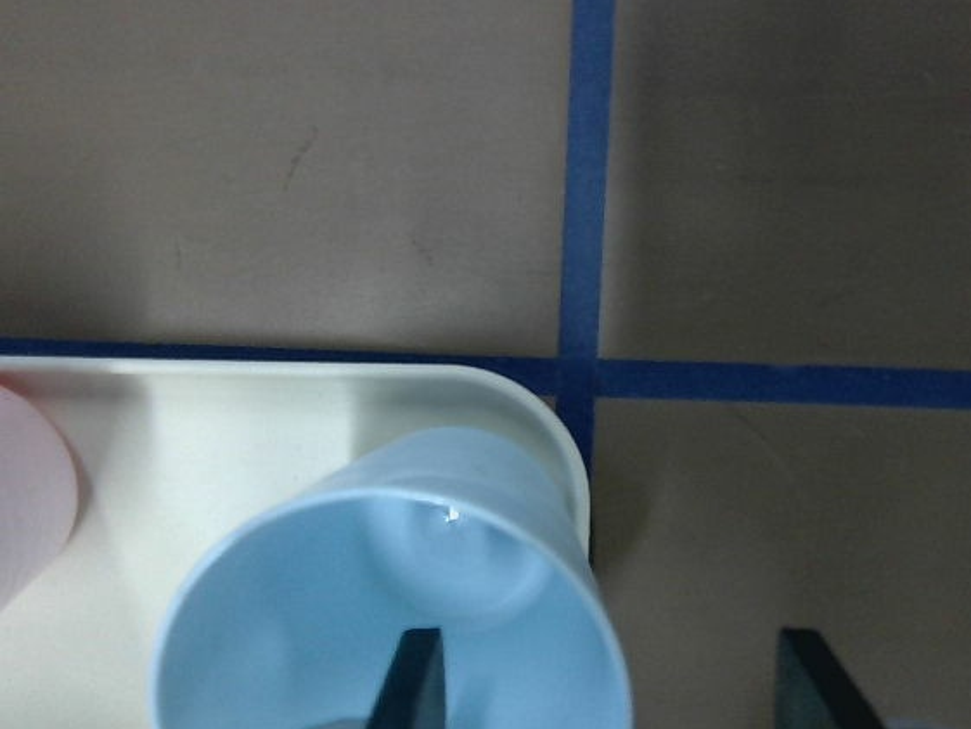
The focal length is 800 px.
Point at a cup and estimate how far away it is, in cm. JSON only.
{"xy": [443, 530], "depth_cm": 20.8}
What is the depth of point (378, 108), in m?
0.190
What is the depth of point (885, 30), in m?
0.187
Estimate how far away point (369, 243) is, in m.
0.196
